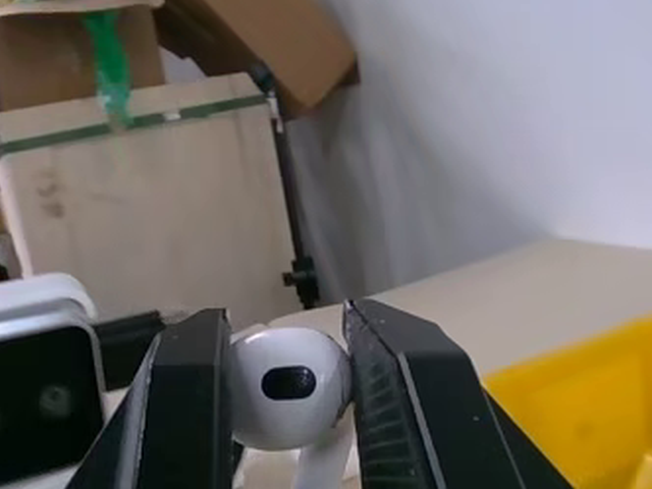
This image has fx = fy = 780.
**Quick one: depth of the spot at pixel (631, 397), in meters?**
approx. 0.437 meters

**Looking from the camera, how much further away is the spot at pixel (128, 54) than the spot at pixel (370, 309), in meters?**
approx. 0.863 meters

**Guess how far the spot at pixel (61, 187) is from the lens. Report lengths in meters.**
approx. 0.917 meters

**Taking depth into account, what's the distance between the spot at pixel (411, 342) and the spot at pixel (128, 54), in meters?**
approx. 0.949 meters

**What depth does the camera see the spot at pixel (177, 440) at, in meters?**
approx. 0.067 meters

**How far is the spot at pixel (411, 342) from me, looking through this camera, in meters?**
approx. 0.083 meters

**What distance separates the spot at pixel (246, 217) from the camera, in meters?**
approx. 1.029 meters

